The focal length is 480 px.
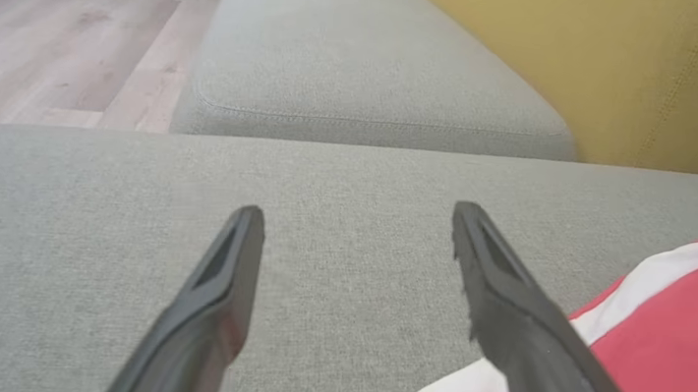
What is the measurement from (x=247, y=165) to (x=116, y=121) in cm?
96.8

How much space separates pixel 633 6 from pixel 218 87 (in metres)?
0.584

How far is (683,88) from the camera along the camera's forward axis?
1.969 ft

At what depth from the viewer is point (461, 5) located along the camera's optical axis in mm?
1214

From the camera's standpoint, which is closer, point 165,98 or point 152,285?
point 152,285

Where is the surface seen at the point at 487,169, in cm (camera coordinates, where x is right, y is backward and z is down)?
(12.9, -44.7, -2.5)

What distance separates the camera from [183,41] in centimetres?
178.3

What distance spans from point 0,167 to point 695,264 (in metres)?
0.462

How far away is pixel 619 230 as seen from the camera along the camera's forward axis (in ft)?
1.237

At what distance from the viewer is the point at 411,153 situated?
457 mm

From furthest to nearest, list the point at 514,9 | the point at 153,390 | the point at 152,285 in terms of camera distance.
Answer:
the point at 514,9 → the point at 152,285 → the point at 153,390

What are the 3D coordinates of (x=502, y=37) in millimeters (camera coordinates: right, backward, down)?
(326, -996, -335)

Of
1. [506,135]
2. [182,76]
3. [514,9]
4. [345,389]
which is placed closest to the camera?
[345,389]

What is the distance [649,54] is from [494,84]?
0.209 m

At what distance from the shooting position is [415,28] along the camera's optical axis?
0.896 metres

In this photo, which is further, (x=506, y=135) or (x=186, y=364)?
(x=506, y=135)

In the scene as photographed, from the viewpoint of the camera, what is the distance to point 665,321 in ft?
0.739

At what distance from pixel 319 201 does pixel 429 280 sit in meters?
0.105

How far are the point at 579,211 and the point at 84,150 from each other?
41.0cm

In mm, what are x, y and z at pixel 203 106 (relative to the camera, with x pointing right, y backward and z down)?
(-180, -596, -112)

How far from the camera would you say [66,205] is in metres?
0.320

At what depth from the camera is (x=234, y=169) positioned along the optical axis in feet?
1.269
